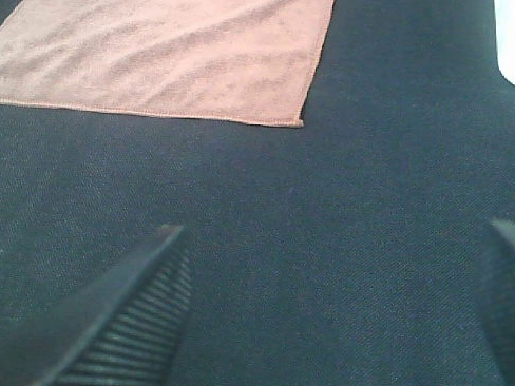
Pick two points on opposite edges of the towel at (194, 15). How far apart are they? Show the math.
Real span ≈ 32.8 cm
Opposite edges: (21, 1), (327, 26)
Apparent span = √((327 - 21)² + (26 - 1)²) = 307 px
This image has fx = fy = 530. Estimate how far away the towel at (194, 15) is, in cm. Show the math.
Distance from the camera = focal length × real span / apparent span = 530 × 32.8 / 307 = 56.6 cm
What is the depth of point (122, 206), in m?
0.408
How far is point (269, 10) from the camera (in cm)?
55.2
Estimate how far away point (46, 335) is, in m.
0.075
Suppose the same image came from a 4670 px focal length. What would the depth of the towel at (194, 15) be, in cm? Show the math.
Distance from the camera = focal length × real span / apparent span = 4670 × 32.8 / 307 = 498.9 cm
